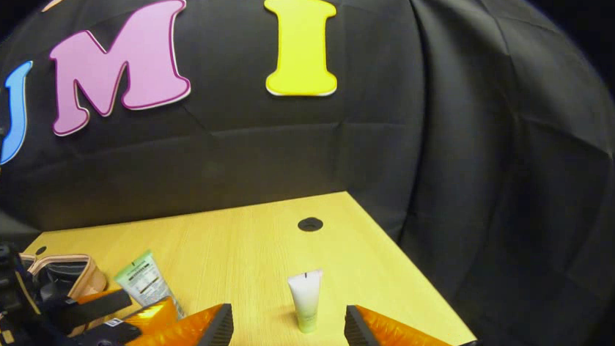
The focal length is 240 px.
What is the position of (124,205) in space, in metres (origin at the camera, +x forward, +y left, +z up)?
(0.477, 0.478, -0.078)

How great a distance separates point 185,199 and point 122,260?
0.238 m

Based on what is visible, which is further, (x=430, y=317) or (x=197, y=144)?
(x=197, y=144)

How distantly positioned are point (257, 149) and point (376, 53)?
1.364 ft

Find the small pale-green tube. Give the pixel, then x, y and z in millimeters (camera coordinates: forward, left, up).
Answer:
(306,300), at (216, -1, -153)

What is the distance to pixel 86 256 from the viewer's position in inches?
10.39

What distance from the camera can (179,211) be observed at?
54.1 centimetres

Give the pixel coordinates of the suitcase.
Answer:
(60, 270)

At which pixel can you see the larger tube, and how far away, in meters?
(142,281), 0.184 meters

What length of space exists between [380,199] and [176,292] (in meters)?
0.620

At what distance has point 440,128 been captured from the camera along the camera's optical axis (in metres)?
0.609

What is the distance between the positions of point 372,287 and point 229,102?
1.569ft

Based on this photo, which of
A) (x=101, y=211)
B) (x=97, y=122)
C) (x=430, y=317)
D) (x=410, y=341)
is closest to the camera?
(x=410, y=341)

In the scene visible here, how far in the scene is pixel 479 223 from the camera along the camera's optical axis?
547 mm

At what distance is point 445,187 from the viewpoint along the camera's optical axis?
625 mm

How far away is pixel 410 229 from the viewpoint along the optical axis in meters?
0.751

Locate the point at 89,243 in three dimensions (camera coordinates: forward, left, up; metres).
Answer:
(0.403, 0.589, -0.186)

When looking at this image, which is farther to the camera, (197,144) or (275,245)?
(197,144)

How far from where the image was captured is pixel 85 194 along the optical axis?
1.358 ft

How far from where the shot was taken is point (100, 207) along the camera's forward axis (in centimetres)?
45.0
